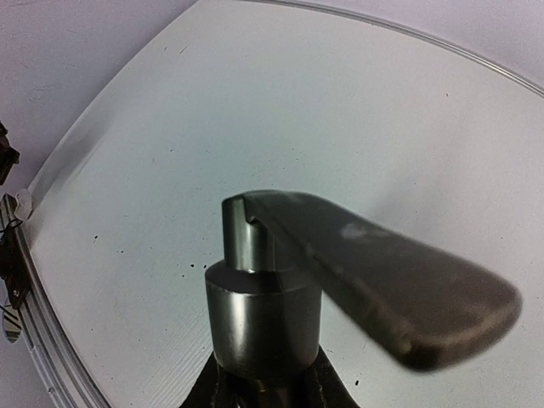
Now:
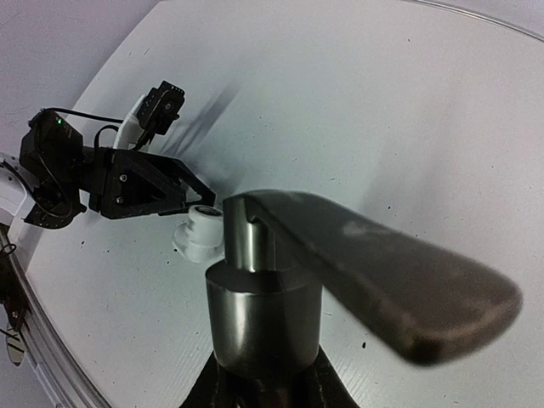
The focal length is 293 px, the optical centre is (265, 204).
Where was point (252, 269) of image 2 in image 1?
moved
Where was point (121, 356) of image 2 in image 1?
[123, 355]
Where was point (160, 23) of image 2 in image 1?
[198, 22]
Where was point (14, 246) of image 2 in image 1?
[20, 221]
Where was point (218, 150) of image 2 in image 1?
[245, 174]
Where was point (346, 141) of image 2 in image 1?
[371, 189]
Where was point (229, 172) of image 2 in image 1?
hidden
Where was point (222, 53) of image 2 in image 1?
[260, 71]
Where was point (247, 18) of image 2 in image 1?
[290, 37]
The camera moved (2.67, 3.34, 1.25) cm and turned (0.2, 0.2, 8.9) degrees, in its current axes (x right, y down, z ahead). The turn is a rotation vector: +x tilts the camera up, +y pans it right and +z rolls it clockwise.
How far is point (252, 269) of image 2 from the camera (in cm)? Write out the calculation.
Match in image 1: it moved, so can't triangulate
Depth ≈ 7.2 cm
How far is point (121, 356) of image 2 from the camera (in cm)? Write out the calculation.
Match in image 1: (123, 355)
Lens distortion: too large to triangulate
Depth ≈ 29.7 cm
